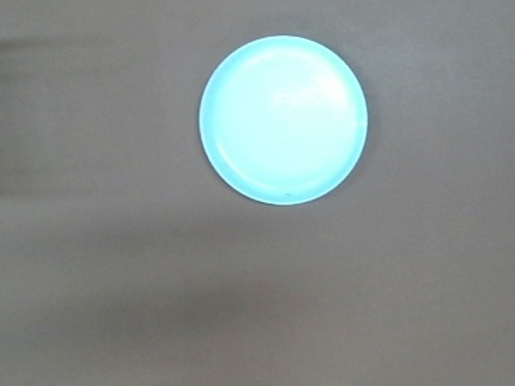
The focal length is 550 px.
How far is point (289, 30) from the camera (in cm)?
60.9
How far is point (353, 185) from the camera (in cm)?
63.7
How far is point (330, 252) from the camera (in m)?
0.648
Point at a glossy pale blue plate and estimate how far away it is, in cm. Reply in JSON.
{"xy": [285, 110], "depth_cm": 62.0}
